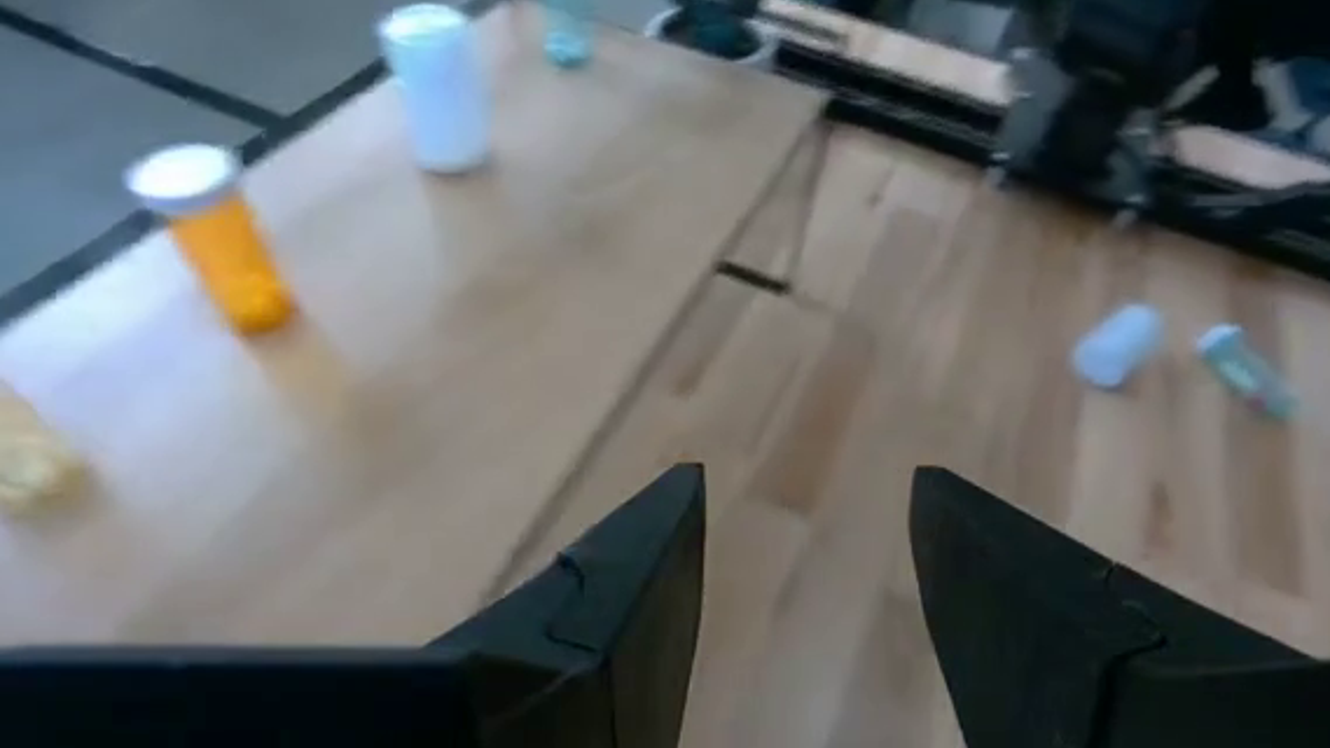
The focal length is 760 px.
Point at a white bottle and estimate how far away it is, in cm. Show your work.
Position in the image: (428, 45)
Opposite edges: (403, 97), (481, 75)
Size in the image = sqrt((481 - 403)**2 + (97 - 75)**2) = 81 px
Physical size ~ 3.2 cm
Depth = focal length * physical size / size in the image = 760 * 3.2 / 81 = 30.0 cm
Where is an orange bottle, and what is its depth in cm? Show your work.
Position in the image: (183, 178)
Opposite edges: (166, 150), (289, 315)
Size in the image = sqrt((289 - 166)**2 + (315 - 150)**2) = 206 px
Physical size ~ 6.2 cm
Depth = focal length * physical size / size in the image = 760 * 6.2 / 206 = 22.9 cm
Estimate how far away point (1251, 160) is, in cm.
64.1
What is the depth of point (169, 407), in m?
0.238
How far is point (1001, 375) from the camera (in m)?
0.486
